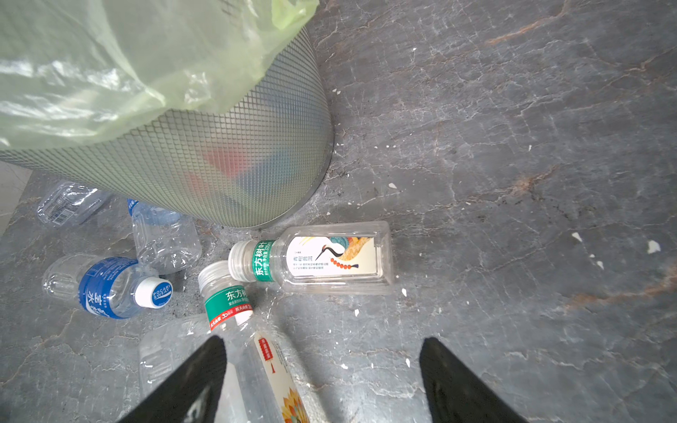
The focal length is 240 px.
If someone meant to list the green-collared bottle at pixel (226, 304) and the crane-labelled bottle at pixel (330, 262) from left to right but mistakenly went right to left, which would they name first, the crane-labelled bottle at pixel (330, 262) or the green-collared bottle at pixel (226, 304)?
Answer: the crane-labelled bottle
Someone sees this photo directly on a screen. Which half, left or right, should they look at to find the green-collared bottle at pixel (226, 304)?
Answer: left
